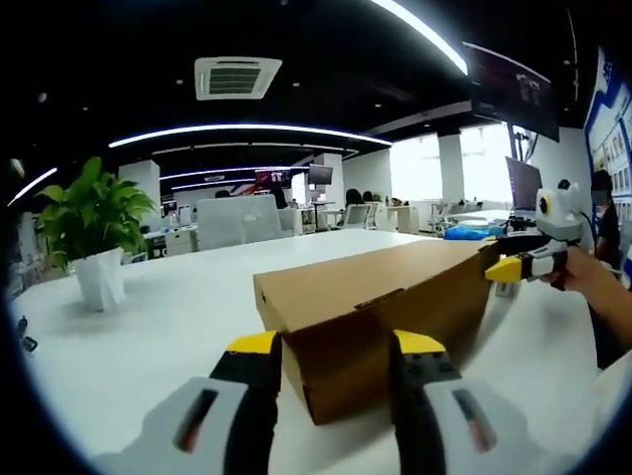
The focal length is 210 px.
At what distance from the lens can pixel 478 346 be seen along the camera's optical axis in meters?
0.170

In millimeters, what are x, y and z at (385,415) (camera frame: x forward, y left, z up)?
(122, -55, -148)

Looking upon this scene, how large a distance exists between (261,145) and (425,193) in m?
4.367

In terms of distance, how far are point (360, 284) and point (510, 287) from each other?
1.096ft

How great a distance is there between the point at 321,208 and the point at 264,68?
2941mm

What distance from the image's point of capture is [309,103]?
10.348 ft

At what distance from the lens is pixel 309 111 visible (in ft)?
11.380

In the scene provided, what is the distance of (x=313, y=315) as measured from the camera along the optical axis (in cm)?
11.5

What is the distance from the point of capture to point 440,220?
403.1 cm

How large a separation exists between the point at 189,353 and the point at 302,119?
435.9 cm

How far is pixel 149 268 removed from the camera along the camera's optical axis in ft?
2.000

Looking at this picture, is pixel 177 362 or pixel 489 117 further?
pixel 489 117

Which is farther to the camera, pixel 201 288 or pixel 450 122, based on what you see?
pixel 450 122

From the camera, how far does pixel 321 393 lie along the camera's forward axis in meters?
0.110

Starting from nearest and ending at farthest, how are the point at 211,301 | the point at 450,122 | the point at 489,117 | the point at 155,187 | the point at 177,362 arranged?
the point at 177,362
the point at 211,301
the point at 489,117
the point at 450,122
the point at 155,187

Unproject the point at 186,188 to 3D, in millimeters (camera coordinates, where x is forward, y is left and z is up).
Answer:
(5083, 3718, 1400)

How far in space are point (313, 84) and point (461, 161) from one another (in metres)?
3.601

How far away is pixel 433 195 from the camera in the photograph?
458.6 cm

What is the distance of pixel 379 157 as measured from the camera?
5.471m

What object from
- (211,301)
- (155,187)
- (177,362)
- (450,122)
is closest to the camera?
(177,362)

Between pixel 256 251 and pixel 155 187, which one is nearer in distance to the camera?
pixel 256 251

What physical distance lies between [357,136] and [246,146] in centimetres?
278.0

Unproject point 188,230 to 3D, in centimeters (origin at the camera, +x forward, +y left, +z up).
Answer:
(251.6, 175.8, 10.3)
